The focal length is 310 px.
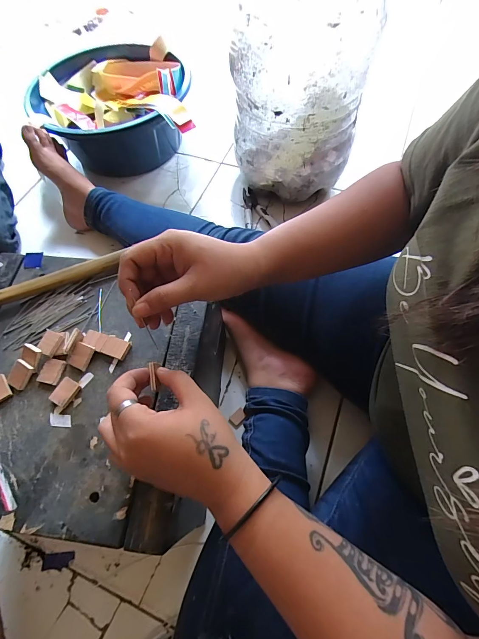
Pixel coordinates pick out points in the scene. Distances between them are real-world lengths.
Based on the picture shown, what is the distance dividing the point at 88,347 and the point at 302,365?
0.934 feet

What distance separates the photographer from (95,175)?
2.544 feet

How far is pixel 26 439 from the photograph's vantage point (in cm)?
29.2

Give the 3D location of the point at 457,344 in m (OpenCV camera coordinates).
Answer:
(0.118, 0.013, 0.170)

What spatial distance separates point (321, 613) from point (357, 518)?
0.146 meters

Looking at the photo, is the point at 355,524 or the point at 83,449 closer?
the point at 83,449

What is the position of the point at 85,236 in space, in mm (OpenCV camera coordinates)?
(-332, -180, 675)

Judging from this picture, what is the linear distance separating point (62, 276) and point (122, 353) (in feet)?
0.401

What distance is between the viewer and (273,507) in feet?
0.703

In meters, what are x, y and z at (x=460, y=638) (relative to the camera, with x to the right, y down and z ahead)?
(0.133, 0.192, 0.189)

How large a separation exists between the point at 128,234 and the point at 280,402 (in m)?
0.401

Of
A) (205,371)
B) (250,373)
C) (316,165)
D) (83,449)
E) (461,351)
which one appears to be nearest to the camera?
(461,351)

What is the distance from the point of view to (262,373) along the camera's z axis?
0.467m

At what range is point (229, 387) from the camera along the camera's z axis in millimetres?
514

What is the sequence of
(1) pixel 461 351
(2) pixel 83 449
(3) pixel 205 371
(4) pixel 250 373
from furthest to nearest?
(4) pixel 250 373, (3) pixel 205 371, (2) pixel 83 449, (1) pixel 461 351

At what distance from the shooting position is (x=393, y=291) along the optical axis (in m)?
0.233

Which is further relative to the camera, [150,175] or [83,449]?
[150,175]

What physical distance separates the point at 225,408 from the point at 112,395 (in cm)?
28.8

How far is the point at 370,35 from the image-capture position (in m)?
0.451

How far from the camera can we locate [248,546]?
0.682 feet

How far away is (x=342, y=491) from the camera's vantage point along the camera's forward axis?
13.92 inches

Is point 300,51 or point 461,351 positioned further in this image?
point 300,51

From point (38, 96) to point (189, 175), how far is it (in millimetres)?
365
